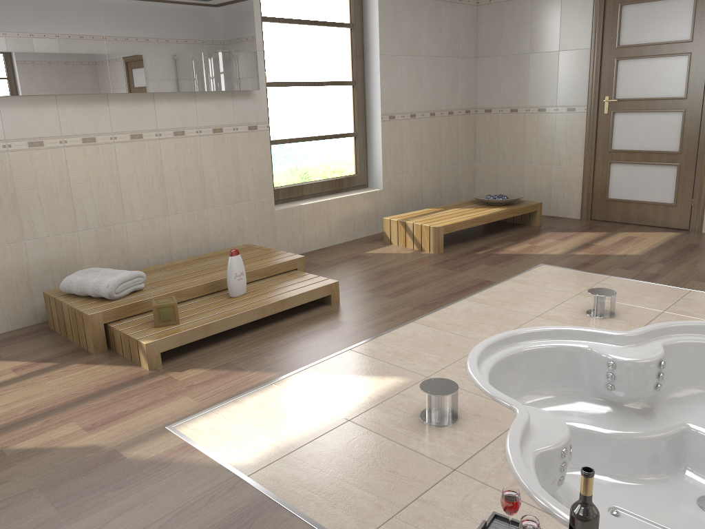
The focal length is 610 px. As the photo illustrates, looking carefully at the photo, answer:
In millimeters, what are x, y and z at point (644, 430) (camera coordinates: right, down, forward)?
(1418, 809, 2970)

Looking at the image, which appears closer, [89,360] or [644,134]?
[89,360]

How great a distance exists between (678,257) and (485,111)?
2677mm

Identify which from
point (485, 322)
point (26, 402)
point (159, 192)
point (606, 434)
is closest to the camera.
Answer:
point (26, 402)

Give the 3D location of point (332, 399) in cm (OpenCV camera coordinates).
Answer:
(-8, 57, 257)

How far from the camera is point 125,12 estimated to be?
11.9 feet

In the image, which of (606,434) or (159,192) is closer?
(606,434)

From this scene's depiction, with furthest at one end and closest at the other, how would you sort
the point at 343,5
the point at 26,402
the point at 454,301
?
the point at 343,5 > the point at 454,301 > the point at 26,402

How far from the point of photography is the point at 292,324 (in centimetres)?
344

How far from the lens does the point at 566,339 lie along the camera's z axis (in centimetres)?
319

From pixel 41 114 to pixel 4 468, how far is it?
6.88ft

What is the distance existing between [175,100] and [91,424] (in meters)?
2.34

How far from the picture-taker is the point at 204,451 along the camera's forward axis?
2216 mm

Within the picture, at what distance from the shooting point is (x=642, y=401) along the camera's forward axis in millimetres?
3112

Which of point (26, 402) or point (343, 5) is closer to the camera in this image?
point (26, 402)

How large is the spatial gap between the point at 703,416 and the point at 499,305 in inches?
46.2

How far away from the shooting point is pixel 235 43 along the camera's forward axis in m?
4.18

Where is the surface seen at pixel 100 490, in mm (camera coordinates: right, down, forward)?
(-832, 747, 2018)

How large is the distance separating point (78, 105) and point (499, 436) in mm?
2980

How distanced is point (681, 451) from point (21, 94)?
12.8ft

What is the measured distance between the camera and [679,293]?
3713mm

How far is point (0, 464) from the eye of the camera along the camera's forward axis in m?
2.19

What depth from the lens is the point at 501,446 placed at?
2.18m
